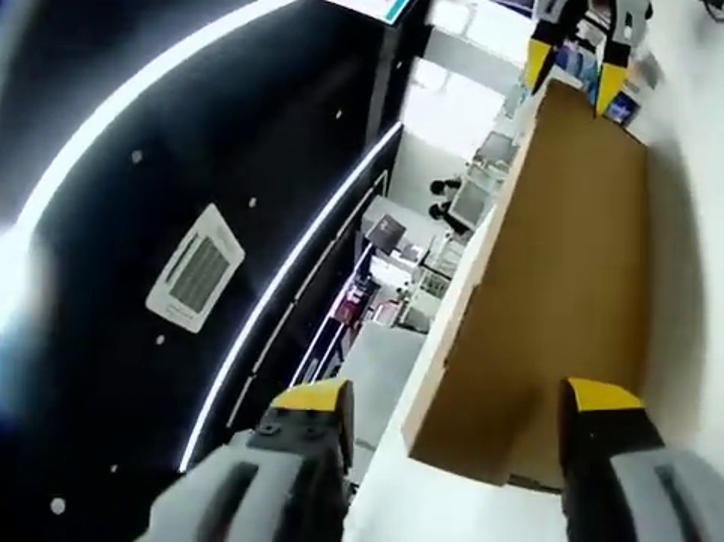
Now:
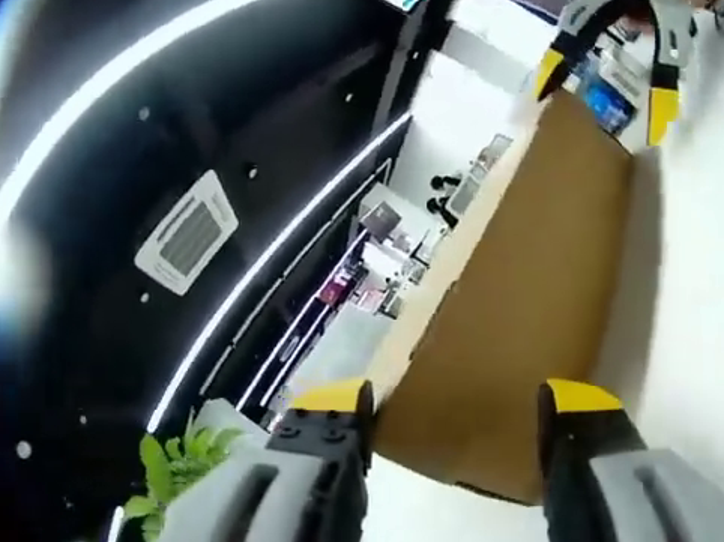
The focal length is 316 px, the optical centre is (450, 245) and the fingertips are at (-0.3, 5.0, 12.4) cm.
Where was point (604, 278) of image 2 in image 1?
[644, 272]
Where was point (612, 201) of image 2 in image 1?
[632, 193]
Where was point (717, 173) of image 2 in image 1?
out of view
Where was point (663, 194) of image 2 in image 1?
[686, 183]
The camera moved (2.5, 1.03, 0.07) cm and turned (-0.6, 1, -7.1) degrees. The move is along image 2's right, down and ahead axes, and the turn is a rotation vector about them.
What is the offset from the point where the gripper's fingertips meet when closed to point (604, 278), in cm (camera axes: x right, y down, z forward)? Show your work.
Same point in image 1: (644, 272)
Lens distortion: too large to triangulate
Estimated depth: about 18.0 cm
Right of the camera: about 9.6 cm
Down from the camera: about 2.0 cm
From the fingertips = (right, down, depth) - fingertips = (9.6, 2.0, 18.0) - (-0.3, 5.0, 12.4) = (9.9, -3.0, 5.6) cm
Would the fingertips close on that exact spot? no
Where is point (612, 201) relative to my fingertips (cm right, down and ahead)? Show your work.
Same point in image 1: (632, 193)
Lens distortion: too large to triangulate
Estimated depth: about 21.2 cm
Right of the camera: about 12.1 cm
Down from the camera: about -3.3 cm
From the fingertips = (right, down, depth) - fingertips = (12.1, -3.3, 21.2) - (-0.3, 5.0, 12.4) = (12.4, -8.3, 8.8) cm
Would the fingertips close on that exact spot? no
